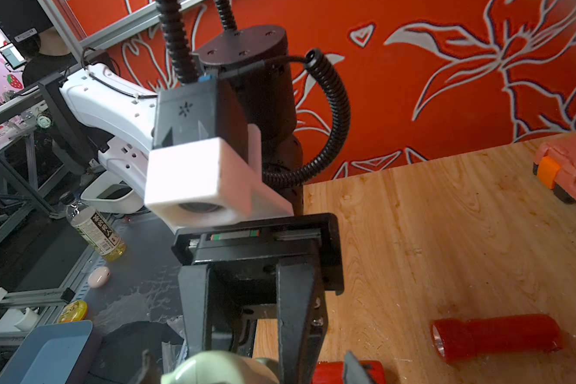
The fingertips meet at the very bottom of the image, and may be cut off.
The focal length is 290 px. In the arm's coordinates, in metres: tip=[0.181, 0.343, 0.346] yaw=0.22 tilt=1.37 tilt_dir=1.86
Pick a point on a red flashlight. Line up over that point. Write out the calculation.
Red flashlight: pixel (463, 340)
Where the gripper would land: (251, 379)
Gap right in the picture ≈ 0.162 m
Gap up in the picture ≈ 0.138 m
Picture right, in the arm's axes = (cos(yaw), sin(yaw)) = (cos(0.22), sin(0.22)) = (0.976, 0.218)
Picture up, in the arm's axes = (-sin(yaw), cos(yaw)) = (-0.218, 0.976)
Move = gap right · picture right + gap up · picture up = 0.162 · (0.976, 0.218) + 0.138 · (-0.218, 0.976) = (0.128, 0.170) m
Target = tip + move = (0.181, 0.343) + (0.128, 0.170) = (0.309, 0.513) m
Length of the move = √(0.128² + 0.170²) = 0.213 m
Lined up before the move (within 0.02 m)? 0.213 ≥ 0.02, so no
